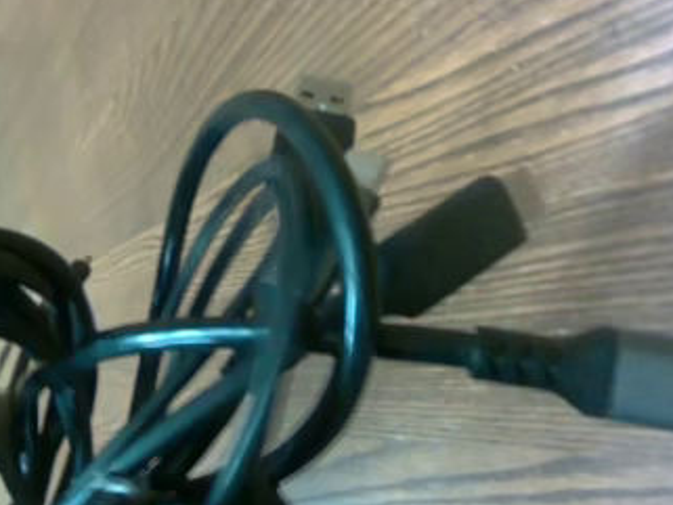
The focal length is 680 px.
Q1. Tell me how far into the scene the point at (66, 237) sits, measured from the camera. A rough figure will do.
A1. 723 mm

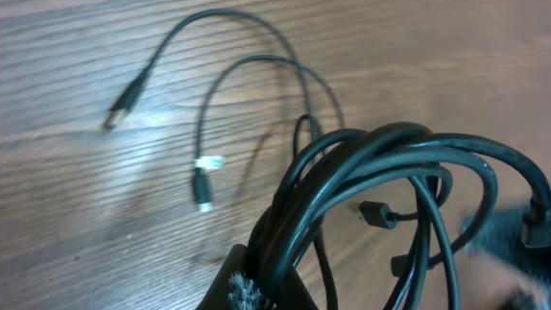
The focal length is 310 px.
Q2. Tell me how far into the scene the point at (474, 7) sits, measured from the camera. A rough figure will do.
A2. 440 mm

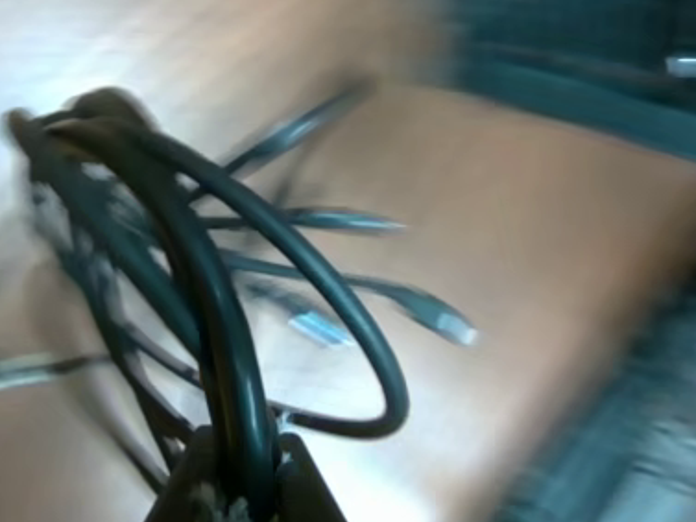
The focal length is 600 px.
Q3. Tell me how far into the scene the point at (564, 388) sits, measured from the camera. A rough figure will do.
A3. 449 mm

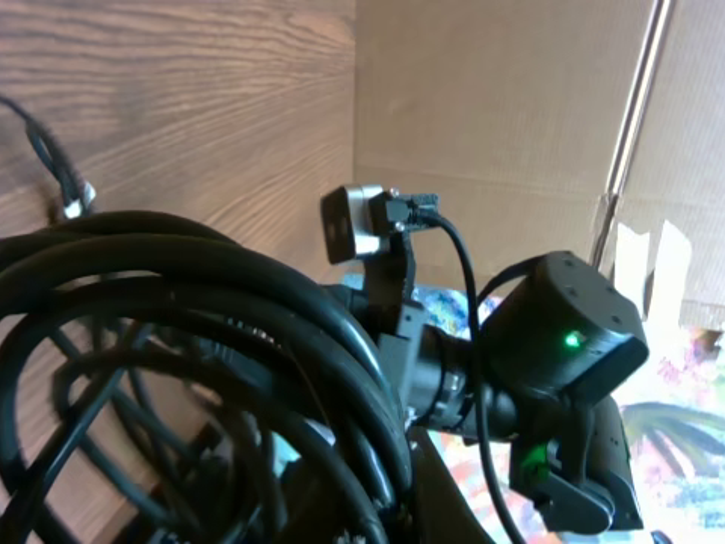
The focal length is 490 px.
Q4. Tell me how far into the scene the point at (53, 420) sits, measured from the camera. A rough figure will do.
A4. 316 mm

